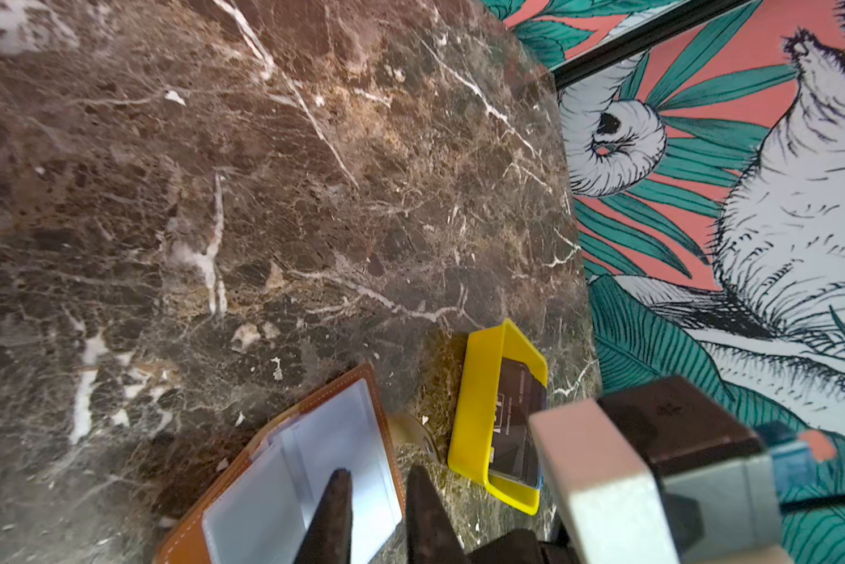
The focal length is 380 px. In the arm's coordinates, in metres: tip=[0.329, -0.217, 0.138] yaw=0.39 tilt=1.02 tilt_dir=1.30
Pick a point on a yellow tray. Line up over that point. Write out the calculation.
Yellow tray: pixel (498, 342)
Going straight down, the gripper lands at: (182, 441)
Gap right in the picture ≈ 0.234 m
Gap up in the picture ≈ 0.054 m
Picture right, in the arm's axes = (cos(yaw), sin(yaw)) = (cos(0.39), sin(0.39)) = (0.925, 0.380)
Picture up, in the arm's axes = (-sin(yaw), cos(yaw)) = (-0.380, 0.925)
Move = gap right * picture right + gap up * picture up = 0.234 * (0.925, 0.380) + 0.054 * (-0.380, 0.925) = (0.196, 0.139) m
New position = tip + move = (0.329, -0.217) + (0.196, 0.139) = (0.525, -0.078) m
Distance to move = sqrt(0.196^2 + 0.139^2) = 0.240 m
Lined up to begin with (within 0.02 m)? 0.240 >= 0.02, so no
